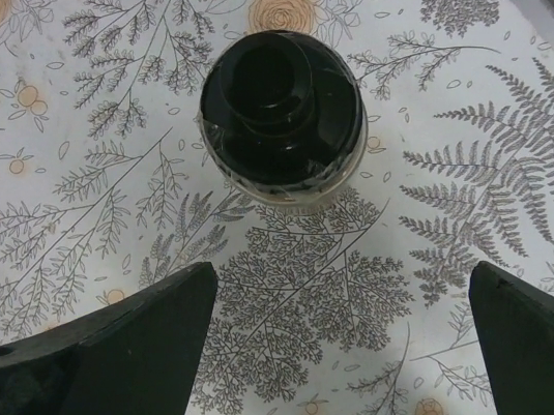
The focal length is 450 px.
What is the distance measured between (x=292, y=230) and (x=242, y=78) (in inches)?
5.70

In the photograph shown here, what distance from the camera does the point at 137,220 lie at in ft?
0.900

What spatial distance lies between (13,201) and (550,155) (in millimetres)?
315

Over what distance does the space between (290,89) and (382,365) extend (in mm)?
183

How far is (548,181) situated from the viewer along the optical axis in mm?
240

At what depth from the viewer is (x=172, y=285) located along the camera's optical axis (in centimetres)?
12.5

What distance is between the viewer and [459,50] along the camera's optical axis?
252 mm

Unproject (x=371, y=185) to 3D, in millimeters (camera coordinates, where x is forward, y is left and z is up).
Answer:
(255, -55, 13)

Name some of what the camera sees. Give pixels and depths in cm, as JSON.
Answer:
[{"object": "black-capped jar", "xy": [284, 109], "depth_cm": 13.0}]

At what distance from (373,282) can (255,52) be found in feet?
0.544

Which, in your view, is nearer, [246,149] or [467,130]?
[246,149]

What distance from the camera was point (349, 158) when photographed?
16.2cm

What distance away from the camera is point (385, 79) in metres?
0.257

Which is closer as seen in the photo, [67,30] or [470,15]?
[470,15]

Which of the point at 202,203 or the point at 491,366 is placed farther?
the point at 202,203

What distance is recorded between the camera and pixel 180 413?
126 millimetres

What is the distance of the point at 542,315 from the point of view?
8.8cm

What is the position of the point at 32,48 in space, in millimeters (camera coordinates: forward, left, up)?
(290, 143, 95)
